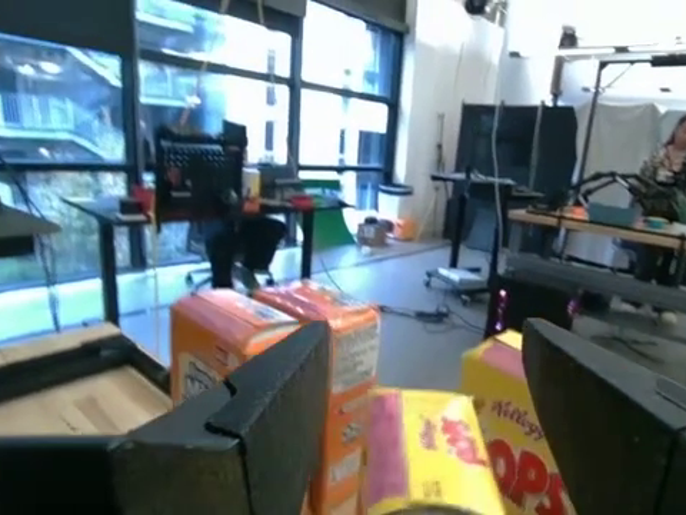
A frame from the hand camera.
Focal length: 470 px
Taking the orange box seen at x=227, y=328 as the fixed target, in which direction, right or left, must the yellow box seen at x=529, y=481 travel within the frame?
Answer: left
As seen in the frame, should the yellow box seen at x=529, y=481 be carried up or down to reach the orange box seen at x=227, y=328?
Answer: up
